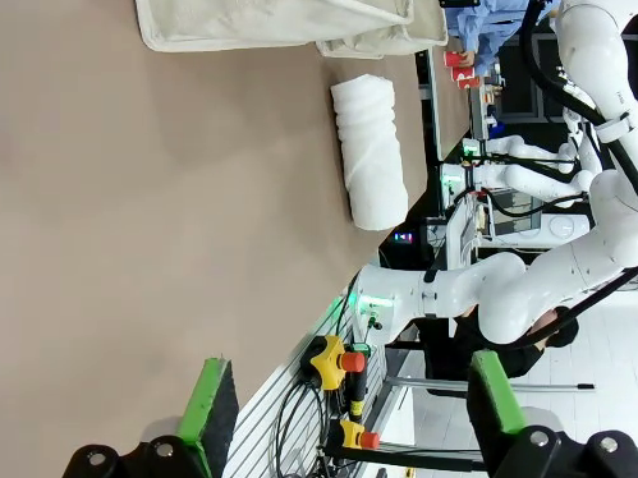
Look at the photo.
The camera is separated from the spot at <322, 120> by 58 cm.
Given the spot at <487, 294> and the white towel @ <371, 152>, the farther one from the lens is the spot at <487, 294>.
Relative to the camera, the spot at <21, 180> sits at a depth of 22 cm.
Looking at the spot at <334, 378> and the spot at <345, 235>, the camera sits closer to the spot at <345, 235>.
